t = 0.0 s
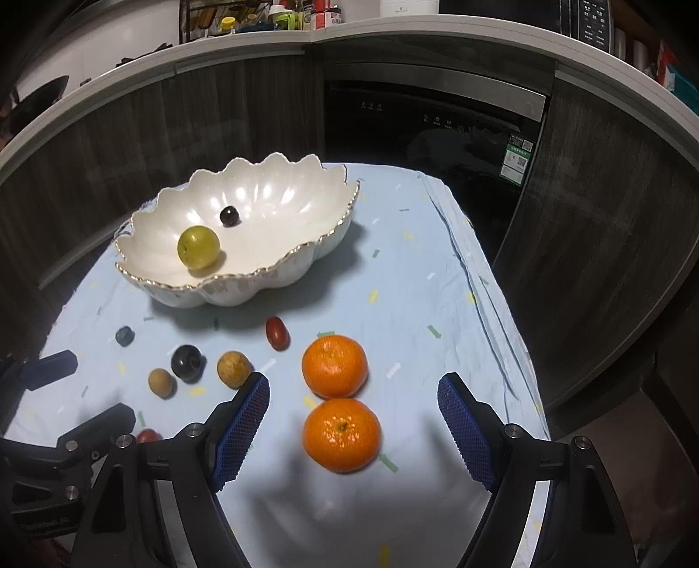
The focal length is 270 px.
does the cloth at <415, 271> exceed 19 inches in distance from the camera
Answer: No.
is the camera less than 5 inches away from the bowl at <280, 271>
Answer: No.
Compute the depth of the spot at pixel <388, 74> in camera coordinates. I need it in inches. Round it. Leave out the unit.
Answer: 16
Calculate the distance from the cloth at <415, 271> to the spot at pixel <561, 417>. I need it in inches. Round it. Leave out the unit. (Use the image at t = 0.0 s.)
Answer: 22
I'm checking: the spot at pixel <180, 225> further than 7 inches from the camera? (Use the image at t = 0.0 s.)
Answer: Yes.
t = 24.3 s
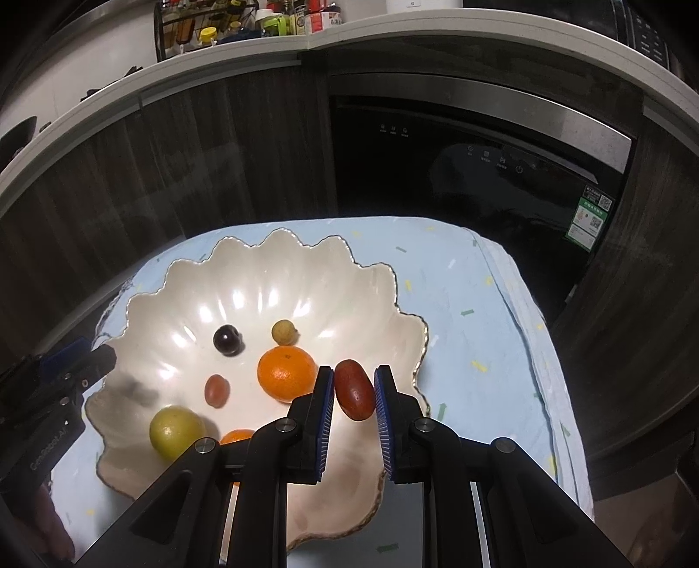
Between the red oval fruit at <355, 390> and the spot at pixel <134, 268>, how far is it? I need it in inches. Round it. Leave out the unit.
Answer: 24
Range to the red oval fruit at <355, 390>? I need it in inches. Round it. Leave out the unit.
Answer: 4
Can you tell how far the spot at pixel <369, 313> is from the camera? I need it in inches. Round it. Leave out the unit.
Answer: 9
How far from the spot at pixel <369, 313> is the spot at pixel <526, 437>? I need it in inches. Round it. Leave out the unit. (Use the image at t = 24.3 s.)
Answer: 7
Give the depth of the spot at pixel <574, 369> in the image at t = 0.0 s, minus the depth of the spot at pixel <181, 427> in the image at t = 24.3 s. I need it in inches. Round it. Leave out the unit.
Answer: 10
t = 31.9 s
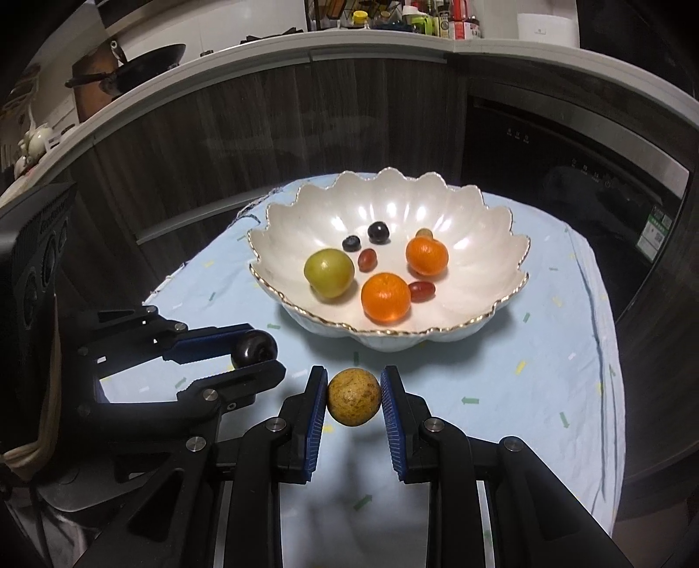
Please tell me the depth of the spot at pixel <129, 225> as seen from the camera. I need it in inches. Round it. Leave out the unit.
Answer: 21
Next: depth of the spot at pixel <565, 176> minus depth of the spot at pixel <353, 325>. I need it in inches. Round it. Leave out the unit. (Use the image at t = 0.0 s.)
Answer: 2
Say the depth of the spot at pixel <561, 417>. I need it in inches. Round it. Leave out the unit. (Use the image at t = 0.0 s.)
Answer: 18
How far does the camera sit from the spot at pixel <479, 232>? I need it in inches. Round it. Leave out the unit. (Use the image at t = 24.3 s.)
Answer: 16
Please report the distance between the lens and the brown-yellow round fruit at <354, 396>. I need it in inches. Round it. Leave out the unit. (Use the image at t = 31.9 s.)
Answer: 4
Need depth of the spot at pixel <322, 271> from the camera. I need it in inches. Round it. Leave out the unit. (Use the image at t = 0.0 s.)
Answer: 11
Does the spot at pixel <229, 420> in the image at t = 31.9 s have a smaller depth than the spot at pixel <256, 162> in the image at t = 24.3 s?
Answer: Yes.
